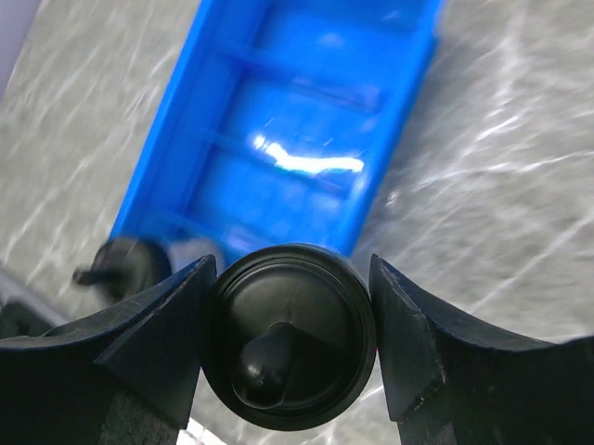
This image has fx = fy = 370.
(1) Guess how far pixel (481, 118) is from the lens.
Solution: 32.5 centimetres
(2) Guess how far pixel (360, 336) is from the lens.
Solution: 12.0 centimetres
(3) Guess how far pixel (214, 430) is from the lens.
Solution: 37.3 centimetres
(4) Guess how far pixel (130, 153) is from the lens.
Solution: 43.4 centimetres
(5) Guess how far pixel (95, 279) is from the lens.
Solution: 25.1 centimetres
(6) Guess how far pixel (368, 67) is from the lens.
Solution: 35.3 centimetres
